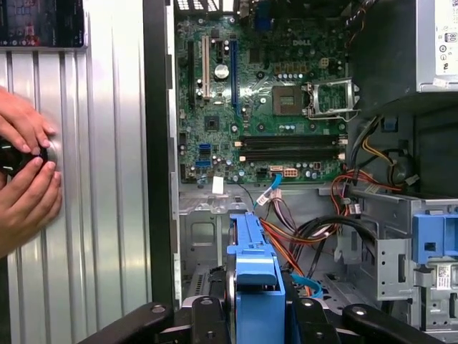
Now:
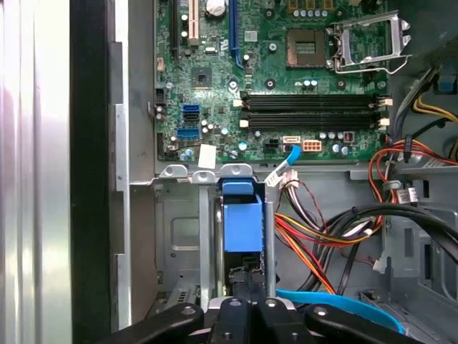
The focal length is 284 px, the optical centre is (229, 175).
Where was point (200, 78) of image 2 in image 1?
[211, 123]
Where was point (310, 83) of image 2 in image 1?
[290, 127]
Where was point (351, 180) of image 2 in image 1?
[319, 195]
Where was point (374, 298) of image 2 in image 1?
[335, 278]
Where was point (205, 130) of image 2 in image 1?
[215, 162]
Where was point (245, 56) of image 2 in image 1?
[243, 109]
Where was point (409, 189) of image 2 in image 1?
[355, 205]
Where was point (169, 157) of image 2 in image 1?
[190, 181]
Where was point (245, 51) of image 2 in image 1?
[243, 103]
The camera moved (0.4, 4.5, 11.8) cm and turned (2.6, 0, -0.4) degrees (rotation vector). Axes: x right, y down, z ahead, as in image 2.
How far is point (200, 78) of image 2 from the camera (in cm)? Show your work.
Same point in image 1: (211, 123)
Lens distortion: small
With the camera's turn undone = (211, 123) rotated by (-2.6, 0, 0.4) degrees = (211, 136)
Shift in y = 136 - 78 = 58 px
Pixels from centre = 136 - 175 = -39 px
Depth = (focal length * move down - pixels from centre * move ahead) / shift = (284 * 4.5 - (-39) * 11.8) / 58 = (1278 - (-460.2)) / 58 = 1738.2 / 58 = 30.0 cm
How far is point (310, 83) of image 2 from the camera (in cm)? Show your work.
Same point in image 1: (290, 127)
Lens distortion: small
With the camera's turn undone = (290, 127) rotated by (-2.6, 0, 0.4) degrees = (290, 141)
Shift in y = 141 - 83 = 58 px
Pixels from centre = 141 - 175 = -34 px
Depth = (focal length * move down - pixels from centre * move ahead) / shift = (284 * 4.5 - (-34) * 11.8) / 58 = (1278 - (-401.2)) / 58 = 1679.2 / 58 = 29.0 cm
